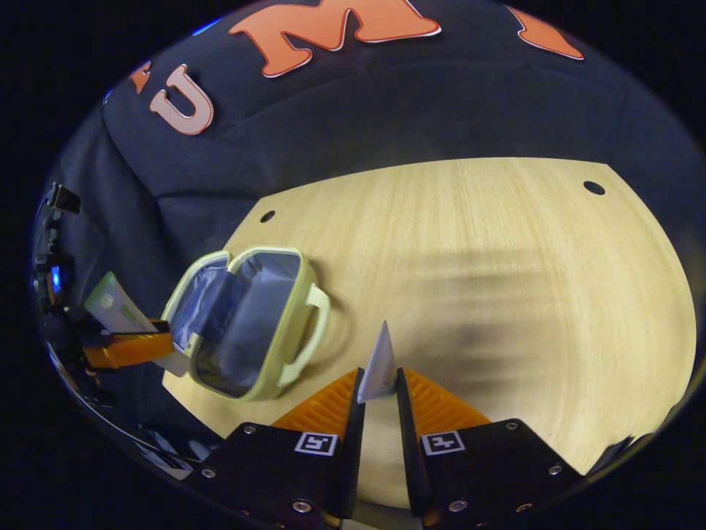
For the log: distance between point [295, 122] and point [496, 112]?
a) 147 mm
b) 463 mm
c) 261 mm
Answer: b) 463 mm
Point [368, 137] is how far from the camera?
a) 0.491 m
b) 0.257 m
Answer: a) 0.491 m
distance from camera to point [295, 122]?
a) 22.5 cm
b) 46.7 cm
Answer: b) 46.7 cm
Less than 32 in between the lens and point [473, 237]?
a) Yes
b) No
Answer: a) Yes
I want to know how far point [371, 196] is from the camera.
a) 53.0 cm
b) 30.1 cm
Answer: a) 53.0 cm
